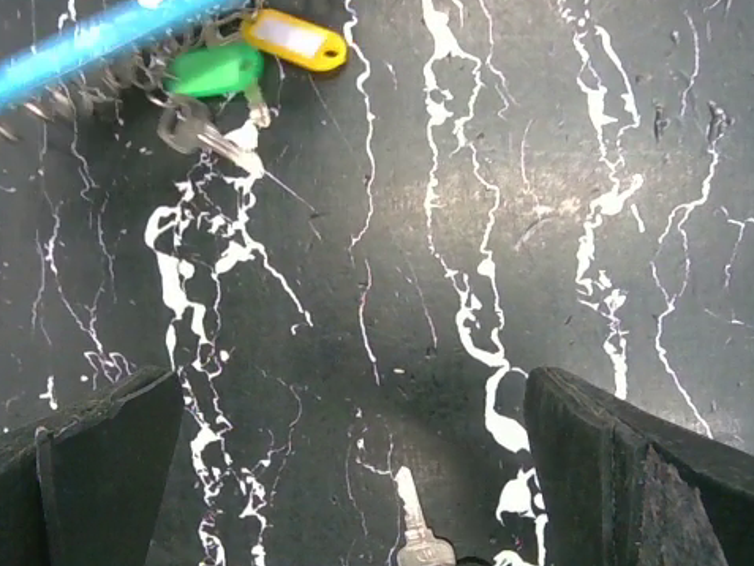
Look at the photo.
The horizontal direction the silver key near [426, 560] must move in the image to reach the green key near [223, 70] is left.
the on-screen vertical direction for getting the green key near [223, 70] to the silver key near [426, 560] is down
